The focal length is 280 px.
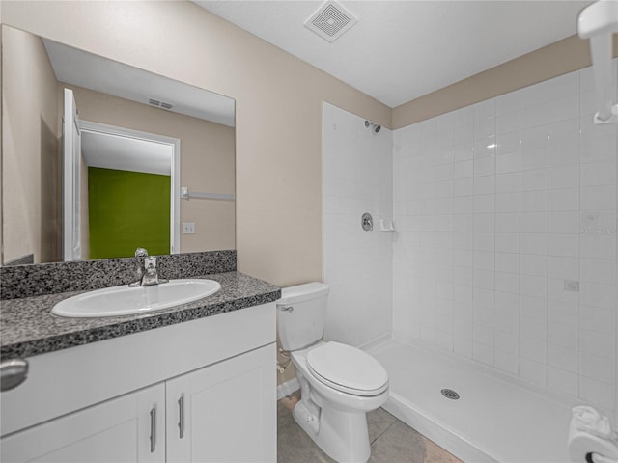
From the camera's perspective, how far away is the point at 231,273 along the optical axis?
1509 millimetres

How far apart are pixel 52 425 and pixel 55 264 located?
64 centimetres

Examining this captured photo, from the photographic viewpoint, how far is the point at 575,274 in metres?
1.71

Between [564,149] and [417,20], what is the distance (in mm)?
1204

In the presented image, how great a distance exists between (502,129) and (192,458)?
100.0 inches

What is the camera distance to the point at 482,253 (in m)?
2.11

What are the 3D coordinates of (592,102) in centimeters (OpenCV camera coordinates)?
(167, -76, 165)

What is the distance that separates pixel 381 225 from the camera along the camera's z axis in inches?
97.9

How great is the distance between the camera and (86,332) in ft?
2.37

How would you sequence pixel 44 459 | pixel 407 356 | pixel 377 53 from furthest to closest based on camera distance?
pixel 407 356
pixel 377 53
pixel 44 459

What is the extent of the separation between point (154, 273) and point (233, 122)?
918mm

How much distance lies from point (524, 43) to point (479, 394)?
2278 mm

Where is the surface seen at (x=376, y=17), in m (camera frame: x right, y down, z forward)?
(0.37, -1.17, 1.53)

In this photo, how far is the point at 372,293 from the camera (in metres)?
2.47

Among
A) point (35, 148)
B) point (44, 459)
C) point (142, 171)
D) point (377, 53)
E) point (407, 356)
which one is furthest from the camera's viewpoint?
point (407, 356)

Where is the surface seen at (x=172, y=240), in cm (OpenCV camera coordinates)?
(-69, 5, 141)

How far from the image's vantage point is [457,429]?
1.50 m

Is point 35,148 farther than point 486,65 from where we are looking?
No

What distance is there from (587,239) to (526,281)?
0.41 m

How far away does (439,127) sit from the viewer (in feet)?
7.66

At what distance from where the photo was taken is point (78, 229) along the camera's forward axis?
118 cm

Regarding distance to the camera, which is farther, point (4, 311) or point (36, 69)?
point (36, 69)

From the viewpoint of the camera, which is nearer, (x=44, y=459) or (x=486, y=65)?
(x=44, y=459)
